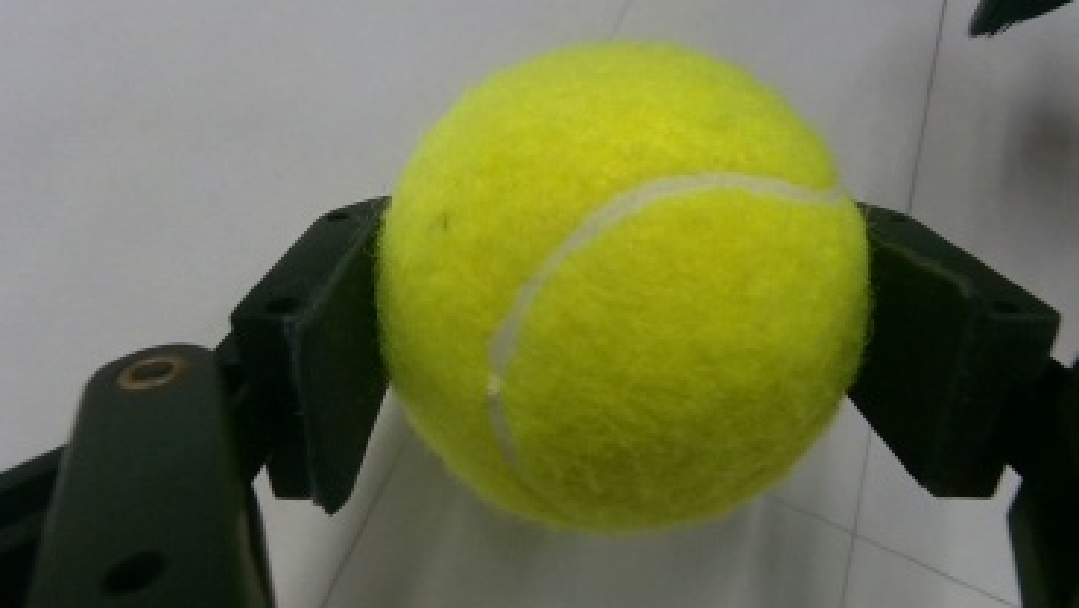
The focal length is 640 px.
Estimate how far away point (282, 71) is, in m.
0.150
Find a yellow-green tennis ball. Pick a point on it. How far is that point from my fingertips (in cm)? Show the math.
Where the fingertips would meet: at (594, 271), depth: about 10.8 cm
Yellow-green tennis ball: at (624, 255), depth: about 5.5 cm
Ahead = object depth - fingertip depth = 5.5 - 10.8 = -5.3 cm
Right of the fingertips: about 0.0 cm
Down from the fingertips: about 0.1 cm
Distance = sqrt(ahead^2 + right^2 + down^2) = sqrt((-5.3)^2 + 0.0^2 + 0.1^2) = 5.3 cm
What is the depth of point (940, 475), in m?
0.081
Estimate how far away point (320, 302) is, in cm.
7.7
